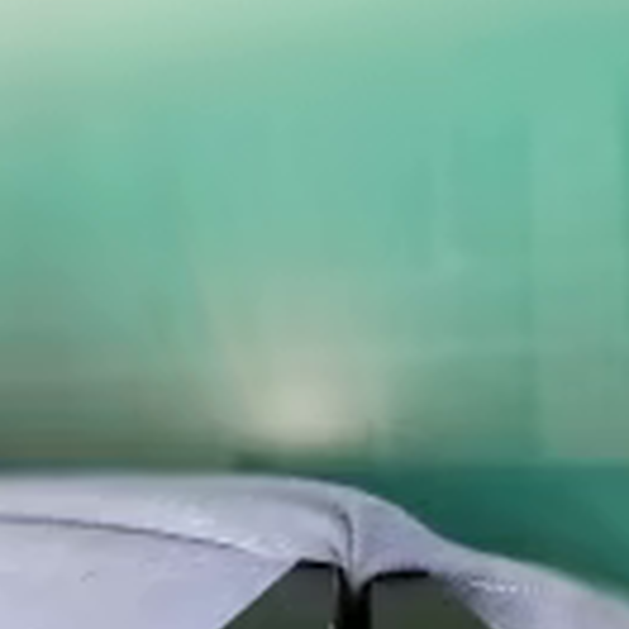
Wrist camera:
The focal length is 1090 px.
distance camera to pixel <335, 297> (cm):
33
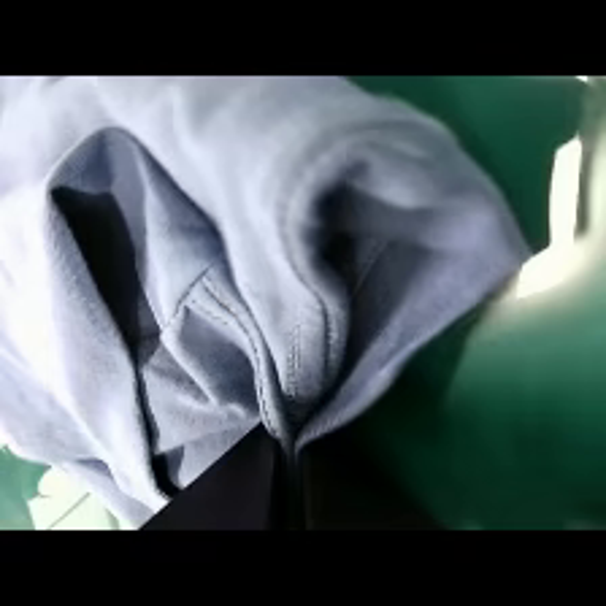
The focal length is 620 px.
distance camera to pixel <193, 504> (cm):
10
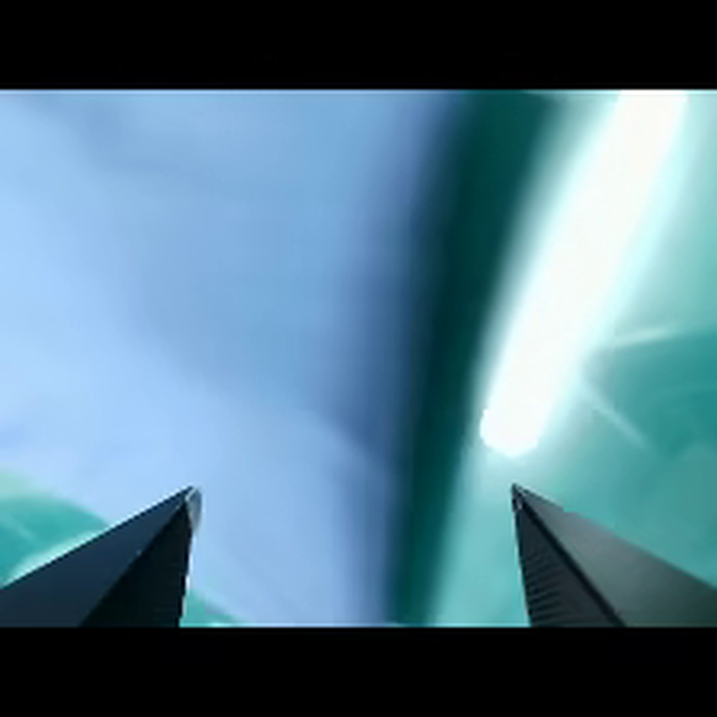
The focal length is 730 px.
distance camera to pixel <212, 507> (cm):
29
